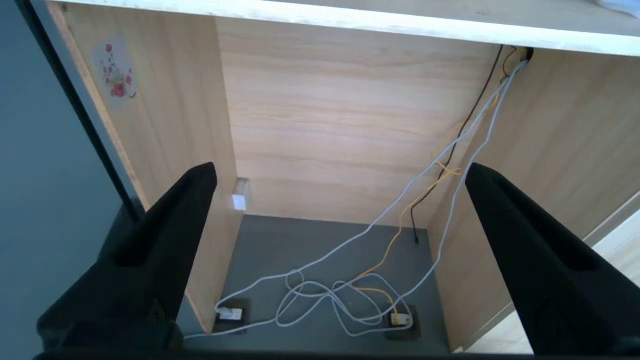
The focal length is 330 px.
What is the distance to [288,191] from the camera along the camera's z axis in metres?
1.202

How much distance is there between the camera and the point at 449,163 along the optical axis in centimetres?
105.9

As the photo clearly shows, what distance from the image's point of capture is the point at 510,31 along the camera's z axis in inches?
12.62

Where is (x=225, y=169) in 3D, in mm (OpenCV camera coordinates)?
(-287, -57, 1002)

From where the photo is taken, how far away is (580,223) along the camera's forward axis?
60.9 centimetres

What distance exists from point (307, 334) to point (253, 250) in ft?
1.135

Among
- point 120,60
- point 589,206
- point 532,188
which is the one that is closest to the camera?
point 120,60

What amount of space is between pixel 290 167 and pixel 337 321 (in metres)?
0.528

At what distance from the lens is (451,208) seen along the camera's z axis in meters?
1.108

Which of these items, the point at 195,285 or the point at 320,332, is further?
the point at 320,332

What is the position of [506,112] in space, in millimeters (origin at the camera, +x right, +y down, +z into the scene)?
(482, -197, 853)

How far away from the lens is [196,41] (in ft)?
2.270

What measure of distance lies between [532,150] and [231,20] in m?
0.768

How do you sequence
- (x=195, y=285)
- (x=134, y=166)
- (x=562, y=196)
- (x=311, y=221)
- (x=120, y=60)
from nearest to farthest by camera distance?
(x=120, y=60), (x=134, y=166), (x=562, y=196), (x=195, y=285), (x=311, y=221)

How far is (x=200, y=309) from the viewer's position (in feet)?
2.890

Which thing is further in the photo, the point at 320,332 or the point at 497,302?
the point at 320,332

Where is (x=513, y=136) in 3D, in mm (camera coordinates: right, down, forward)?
(479, -129, 817)

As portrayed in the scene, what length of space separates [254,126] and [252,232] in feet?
1.417

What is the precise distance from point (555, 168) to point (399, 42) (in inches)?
17.76

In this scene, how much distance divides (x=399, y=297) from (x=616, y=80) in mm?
828

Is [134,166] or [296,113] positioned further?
[296,113]

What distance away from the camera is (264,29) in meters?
0.803

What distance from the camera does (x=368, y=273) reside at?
117.7 centimetres
